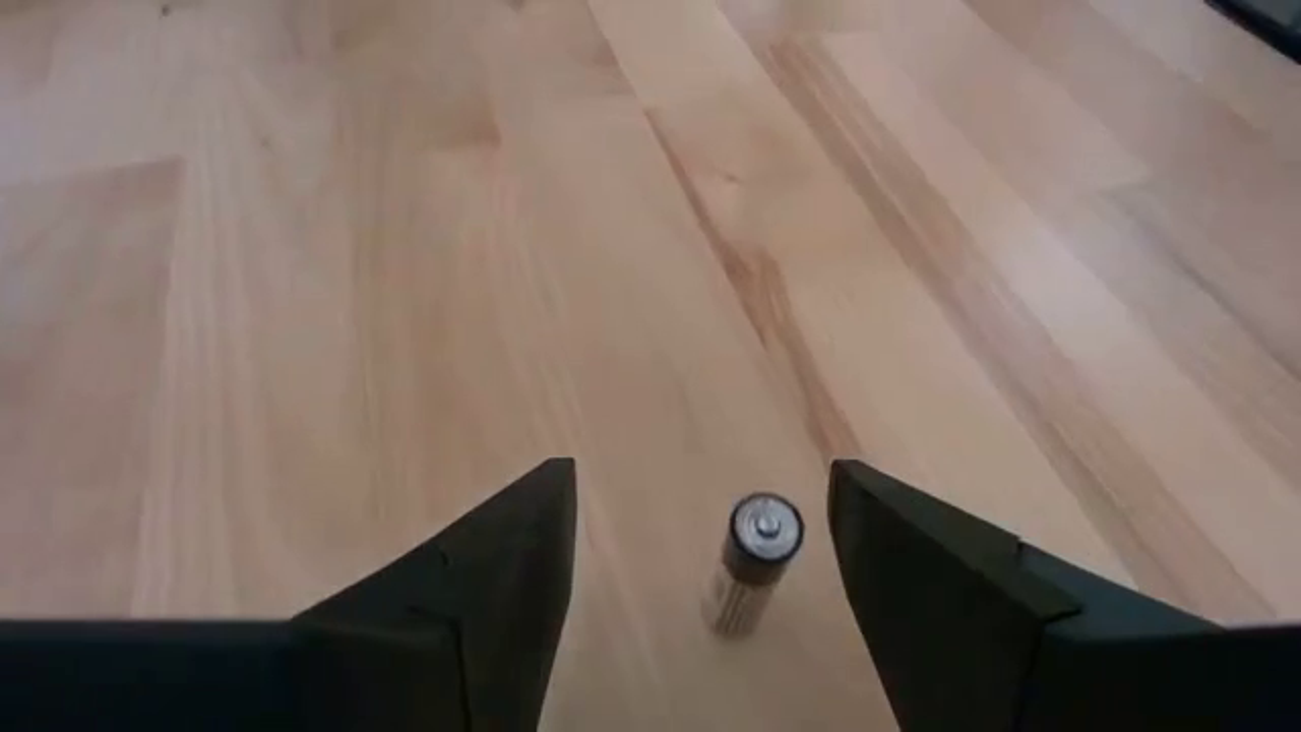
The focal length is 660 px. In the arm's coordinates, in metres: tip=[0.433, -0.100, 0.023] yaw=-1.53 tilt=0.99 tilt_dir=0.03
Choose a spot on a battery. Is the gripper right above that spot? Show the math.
Battery: pixel (765, 525)
Going straight down, the gripper lands at: (707, 550)
Gap right in the picture ≈ 0.004 m
Gap up in the picture ≈ -0.013 m, ignoring height (the point only appears above the landing spot because of the viewpoint)
Picture right, in the arm's axes = (cos(yaw), sin(yaw)) = (cos(-1.53), sin(-1.53)) = (0.041, -0.999)
Picture up, in the arm's axes = (-sin(yaw), cos(yaw)) = (0.999, 0.041)
Move = gap right × picture right + gap up × picture up = 0.004 × (0.041, -0.999) + (-0.013) × (0.999, 0.041) = (-0.013, -0.005) m
Goal = tip + move = (0.433, -0.100) + (-0.013, -0.005) = (0.420, -0.105) m
Length of the move = √((-0.013)² + (-0.005)²) = 0.014 m
Lined up (within 0.02 m)? 0.014 < 0.02, so yes
